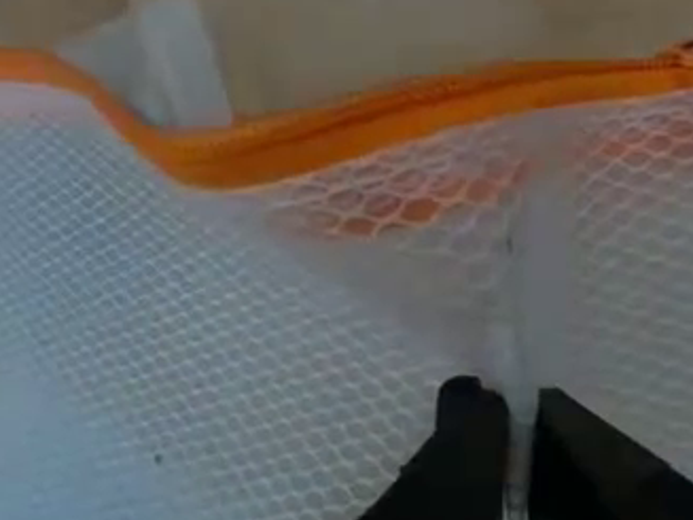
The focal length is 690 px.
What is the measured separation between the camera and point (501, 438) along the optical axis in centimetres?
7.9

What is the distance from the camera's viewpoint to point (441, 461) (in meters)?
0.073

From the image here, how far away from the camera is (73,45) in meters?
0.268

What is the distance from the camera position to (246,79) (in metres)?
0.242

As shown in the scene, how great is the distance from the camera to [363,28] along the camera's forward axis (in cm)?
23.5

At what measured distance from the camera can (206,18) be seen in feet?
0.840

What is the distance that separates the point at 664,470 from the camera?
6.7 centimetres

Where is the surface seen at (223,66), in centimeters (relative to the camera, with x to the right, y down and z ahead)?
(-4.1, -6.6, 24.7)

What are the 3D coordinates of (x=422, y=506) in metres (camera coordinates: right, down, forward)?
(0.007, 0.023, 0.063)

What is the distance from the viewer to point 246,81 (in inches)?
9.52

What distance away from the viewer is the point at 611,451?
72mm
